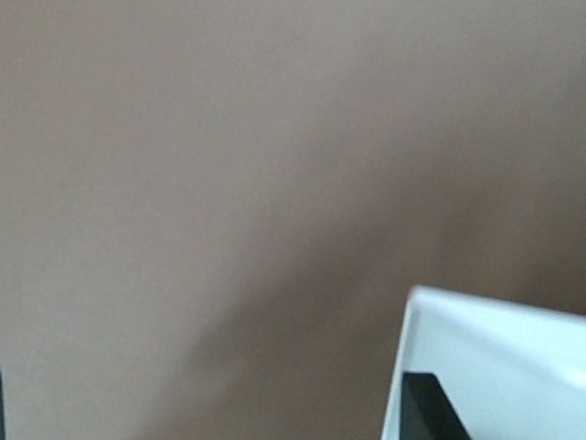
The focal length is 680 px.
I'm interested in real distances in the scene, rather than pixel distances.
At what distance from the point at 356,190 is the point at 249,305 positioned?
0.106 metres

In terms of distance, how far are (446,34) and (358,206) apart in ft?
0.381

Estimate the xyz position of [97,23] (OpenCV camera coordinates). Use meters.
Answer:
(-0.123, -0.123, 0.411)

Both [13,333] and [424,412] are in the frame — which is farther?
[13,333]

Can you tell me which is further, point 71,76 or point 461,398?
point 71,76

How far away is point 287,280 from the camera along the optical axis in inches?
17.69

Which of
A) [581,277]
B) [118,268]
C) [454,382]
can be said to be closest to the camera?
[454,382]

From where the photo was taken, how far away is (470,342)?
0.300 metres

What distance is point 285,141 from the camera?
420 millimetres

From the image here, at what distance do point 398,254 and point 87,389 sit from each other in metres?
0.244

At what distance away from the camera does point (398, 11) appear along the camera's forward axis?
0.387m

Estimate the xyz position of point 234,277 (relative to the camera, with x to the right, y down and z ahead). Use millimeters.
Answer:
(-39, 37, 454)

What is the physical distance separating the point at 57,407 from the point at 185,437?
0.098m

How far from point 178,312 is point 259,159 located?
12.2cm

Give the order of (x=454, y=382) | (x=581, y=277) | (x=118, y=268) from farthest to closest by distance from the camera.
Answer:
(x=118, y=268), (x=581, y=277), (x=454, y=382)

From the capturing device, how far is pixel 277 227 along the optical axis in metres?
0.439

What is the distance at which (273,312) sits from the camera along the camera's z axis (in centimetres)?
45.8

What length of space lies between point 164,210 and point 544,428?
25.6 cm

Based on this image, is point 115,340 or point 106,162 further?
point 115,340

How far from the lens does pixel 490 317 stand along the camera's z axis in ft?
0.995

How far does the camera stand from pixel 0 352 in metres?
0.497

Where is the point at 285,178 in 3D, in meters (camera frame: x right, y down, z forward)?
(-0.005, -0.026, 0.428)

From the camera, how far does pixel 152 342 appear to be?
1.567 ft
